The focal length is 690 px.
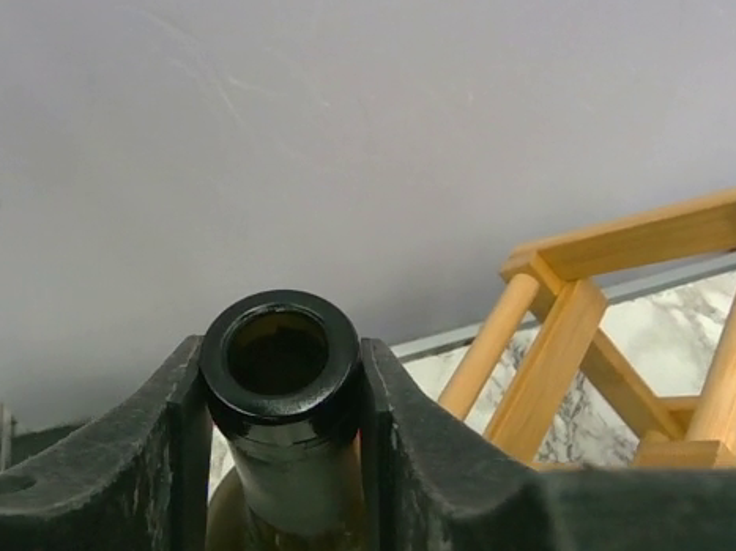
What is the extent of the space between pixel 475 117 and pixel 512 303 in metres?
0.14

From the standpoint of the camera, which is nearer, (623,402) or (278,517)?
(278,517)

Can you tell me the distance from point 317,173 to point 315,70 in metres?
0.07

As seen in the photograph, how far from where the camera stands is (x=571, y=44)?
14.70 inches

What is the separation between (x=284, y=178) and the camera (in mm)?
376

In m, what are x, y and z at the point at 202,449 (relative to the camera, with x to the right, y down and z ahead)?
(-0.031, 0.032, 0.124)

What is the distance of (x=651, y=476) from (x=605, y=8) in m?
0.38

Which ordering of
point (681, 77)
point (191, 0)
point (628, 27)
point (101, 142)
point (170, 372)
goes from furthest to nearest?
point (681, 77) → point (628, 27) → point (101, 142) → point (191, 0) → point (170, 372)

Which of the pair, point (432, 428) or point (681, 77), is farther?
point (681, 77)

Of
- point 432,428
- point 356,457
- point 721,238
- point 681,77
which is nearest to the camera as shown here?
point 432,428

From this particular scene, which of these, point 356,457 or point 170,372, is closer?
point 170,372

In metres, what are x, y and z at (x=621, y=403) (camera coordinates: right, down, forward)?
(0.118, 0.060, 0.331)

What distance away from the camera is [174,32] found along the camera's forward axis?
11.64 inches

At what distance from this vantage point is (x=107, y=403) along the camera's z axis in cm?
47.2

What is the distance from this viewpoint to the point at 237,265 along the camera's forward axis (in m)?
0.41

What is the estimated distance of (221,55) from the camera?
0.31 m

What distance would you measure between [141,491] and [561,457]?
1.238 ft

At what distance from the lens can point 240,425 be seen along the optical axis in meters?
0.12

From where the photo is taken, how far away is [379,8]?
32.1 cm

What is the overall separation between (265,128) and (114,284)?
133mm

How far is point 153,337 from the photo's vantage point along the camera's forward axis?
17.10 inches

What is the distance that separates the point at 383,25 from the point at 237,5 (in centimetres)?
7.2

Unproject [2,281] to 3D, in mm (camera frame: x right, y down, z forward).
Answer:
(-203, 3, 364)
